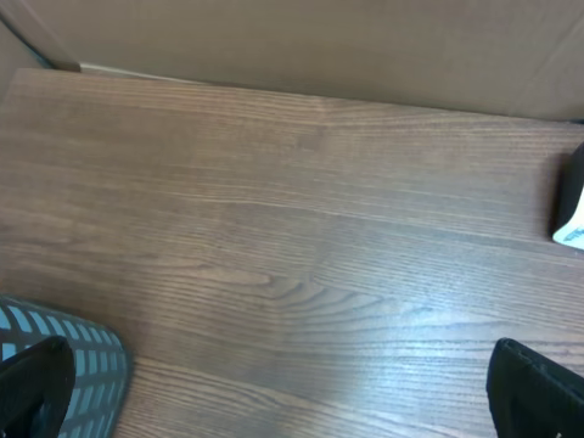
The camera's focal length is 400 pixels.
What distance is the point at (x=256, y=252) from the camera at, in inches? 19.2in
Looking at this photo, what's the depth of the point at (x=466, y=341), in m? 0.437m
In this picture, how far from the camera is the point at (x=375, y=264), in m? 0.472m
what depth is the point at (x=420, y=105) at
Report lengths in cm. 53.8cm
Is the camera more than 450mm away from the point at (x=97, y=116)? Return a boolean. true
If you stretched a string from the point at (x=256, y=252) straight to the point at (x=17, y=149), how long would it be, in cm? 40.3cm
